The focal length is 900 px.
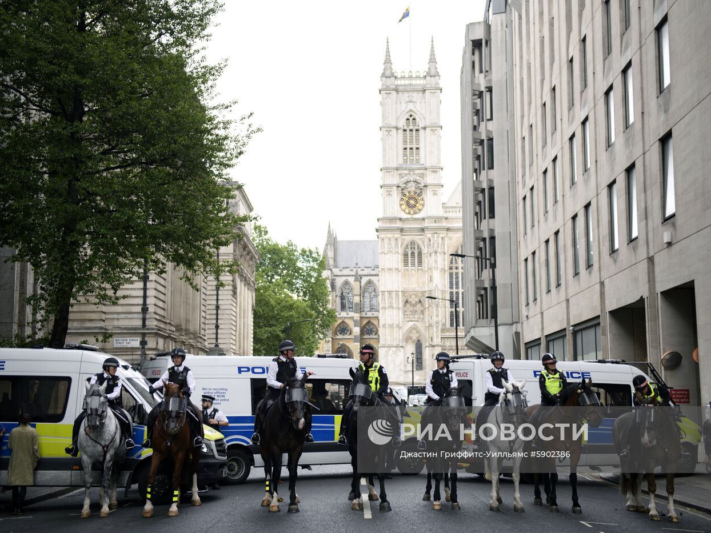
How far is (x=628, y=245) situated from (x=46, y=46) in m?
17.5

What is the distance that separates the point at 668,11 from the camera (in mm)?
23484

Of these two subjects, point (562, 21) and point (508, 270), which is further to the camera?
point (508, 270)

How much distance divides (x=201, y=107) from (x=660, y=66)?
498 inches

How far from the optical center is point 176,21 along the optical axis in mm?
25072

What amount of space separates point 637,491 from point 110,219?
1415 cm

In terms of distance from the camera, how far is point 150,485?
1364 cm

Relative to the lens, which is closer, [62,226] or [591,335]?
[62,226]

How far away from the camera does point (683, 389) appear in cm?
2355

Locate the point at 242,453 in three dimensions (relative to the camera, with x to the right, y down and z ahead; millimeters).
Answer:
(-2425, 3995, 19223)

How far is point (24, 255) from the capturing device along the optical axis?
22.1m

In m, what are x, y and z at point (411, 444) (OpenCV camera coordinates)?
(1.20, 3.81, 19.22)

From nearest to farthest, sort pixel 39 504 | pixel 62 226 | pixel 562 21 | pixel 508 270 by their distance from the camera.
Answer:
1. pixel 39 504
2. pixel 62 226
3. pixel 562 21
4. pixel 508 270

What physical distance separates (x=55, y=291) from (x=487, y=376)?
39.4 ft

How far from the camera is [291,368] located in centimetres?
1406

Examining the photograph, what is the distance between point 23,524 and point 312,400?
7.91m

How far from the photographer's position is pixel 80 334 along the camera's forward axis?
39.8 metres

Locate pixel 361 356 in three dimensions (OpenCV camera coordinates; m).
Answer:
(0.09, 1.41, 14.09)

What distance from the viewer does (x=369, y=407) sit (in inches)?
531

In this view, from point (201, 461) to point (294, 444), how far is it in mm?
3021

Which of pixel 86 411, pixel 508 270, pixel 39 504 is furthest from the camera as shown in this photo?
pixel 508 270

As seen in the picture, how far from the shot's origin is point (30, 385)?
15.8 metres

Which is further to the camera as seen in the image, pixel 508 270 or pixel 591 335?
pixel 508 270
